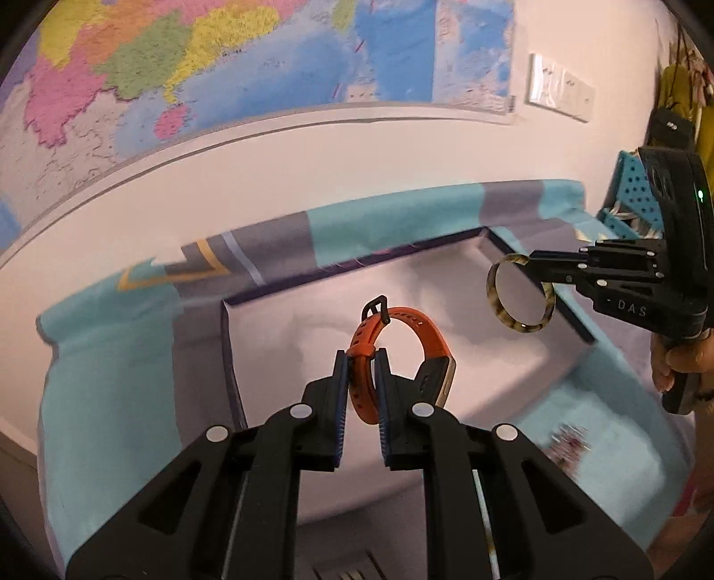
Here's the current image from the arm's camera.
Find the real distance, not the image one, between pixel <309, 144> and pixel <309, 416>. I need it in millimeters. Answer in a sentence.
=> The distance of pixel <309, 144> from pixel <309, 416> is about 253 mm.
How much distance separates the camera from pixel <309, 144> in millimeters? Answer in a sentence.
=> Measured from the camera, pixel <309, 144> is 246 mm away.
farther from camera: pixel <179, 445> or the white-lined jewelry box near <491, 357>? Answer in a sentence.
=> Comparing pixel <179, 445> with the white-lined jewelry box near <491, 357>, the object at greater depth is the white-lined jewelry box near <491, 357>.
